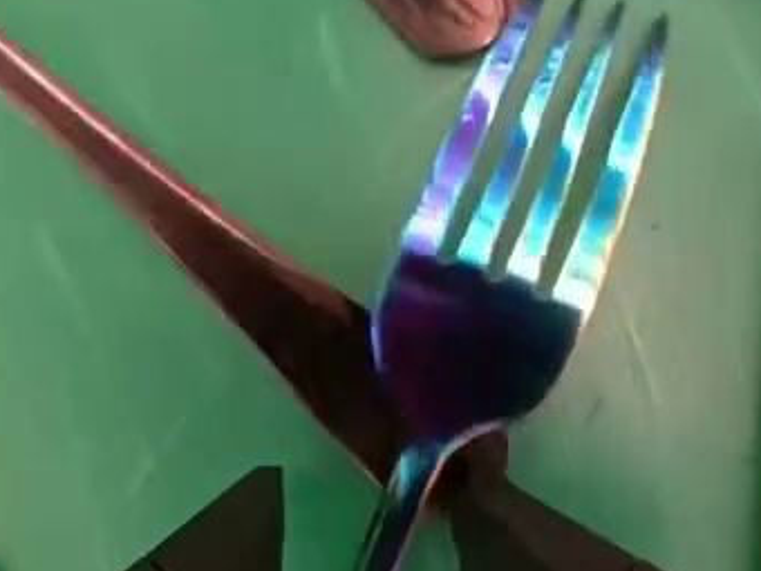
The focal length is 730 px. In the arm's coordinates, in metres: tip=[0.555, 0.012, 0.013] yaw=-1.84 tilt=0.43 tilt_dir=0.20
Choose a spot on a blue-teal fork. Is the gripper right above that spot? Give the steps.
Blue-teal fork: pixel (475, 328)
Spot straight below the gripper: (375, 495)
Gap right in the picture ≈ 0.015 m
Gap up in the picture ≈ 0.025 m
Picture right, in the arm's axes = (cos(yaw), sin(yaw)) = (cos(-1.84), sin(-1.84)) = (-0.266, -0.964)
Picture up, in the arm's axes = (-sin(yaw), cos(yaw)) = (0.964, -0.266)
Move = gap right · picture right + gap up · picture up = 0.015 · (-0.266, -0.964) + 0.025 · (0.964, -0.266) = (0.020, -0.021) m
Goal = tip + move = (0.555, 0.012) + (0.020, -0.021) = (0.575, -0.009) m
Length of the move = √(0.020² + (-0.021)²) = 0.029 m
Lined up (within 0.02 m)? 0.029 ≥ 0.02, so no
